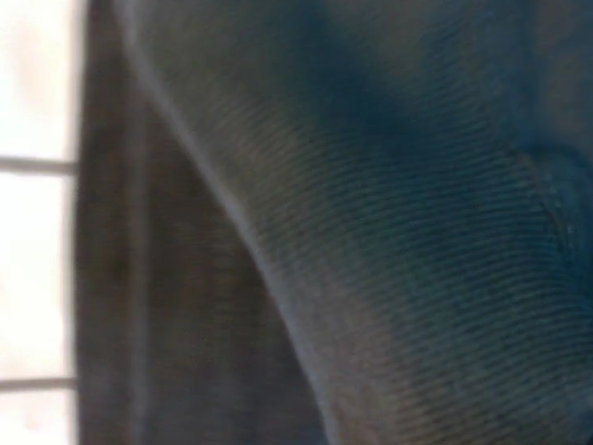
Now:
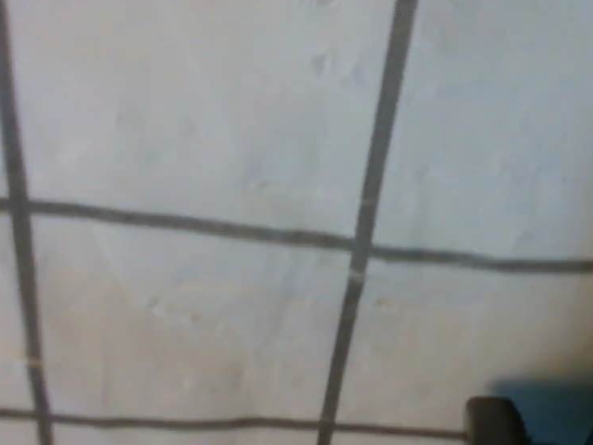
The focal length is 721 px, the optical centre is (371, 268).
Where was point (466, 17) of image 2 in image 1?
out of view
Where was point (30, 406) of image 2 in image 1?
out of view
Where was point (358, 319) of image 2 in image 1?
out of view
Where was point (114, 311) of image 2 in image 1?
out of view
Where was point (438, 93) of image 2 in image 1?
out of view
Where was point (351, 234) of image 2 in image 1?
out of view
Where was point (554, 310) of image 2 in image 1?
out of view
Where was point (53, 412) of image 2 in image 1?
out of view
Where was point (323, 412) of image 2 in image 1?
out of view
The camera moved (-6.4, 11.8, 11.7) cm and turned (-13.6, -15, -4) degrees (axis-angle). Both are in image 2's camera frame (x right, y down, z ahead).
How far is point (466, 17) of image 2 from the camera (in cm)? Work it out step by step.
In image 1: out of view, so can't triangulate
Depth: about 9.0 cm
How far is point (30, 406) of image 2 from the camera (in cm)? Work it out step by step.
In image 1: out of view, so can't triangulate
Depth: about 12.2 cm
